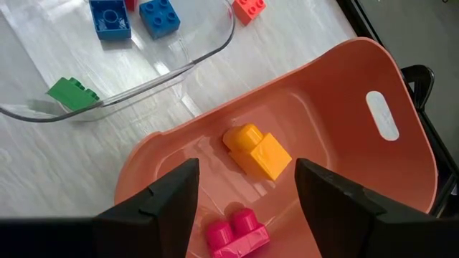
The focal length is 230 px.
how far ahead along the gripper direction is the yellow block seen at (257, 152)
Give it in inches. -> about 4.4 in
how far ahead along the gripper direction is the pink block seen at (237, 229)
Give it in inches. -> about 4.6 in
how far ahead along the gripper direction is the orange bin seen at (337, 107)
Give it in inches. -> about 7.8 in
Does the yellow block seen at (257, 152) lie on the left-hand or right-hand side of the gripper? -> right
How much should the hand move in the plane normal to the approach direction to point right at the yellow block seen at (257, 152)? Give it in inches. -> right 0.6 in, down 1.8 in
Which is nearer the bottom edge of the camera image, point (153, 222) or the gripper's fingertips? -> point (153, 222)
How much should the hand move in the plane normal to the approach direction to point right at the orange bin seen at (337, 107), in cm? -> right 12.9 cm, down 2.4 cm
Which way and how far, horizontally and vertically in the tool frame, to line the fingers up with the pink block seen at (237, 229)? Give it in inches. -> left 0.1 in, down 5.9 in
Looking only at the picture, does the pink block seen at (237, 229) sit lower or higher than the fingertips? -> lower
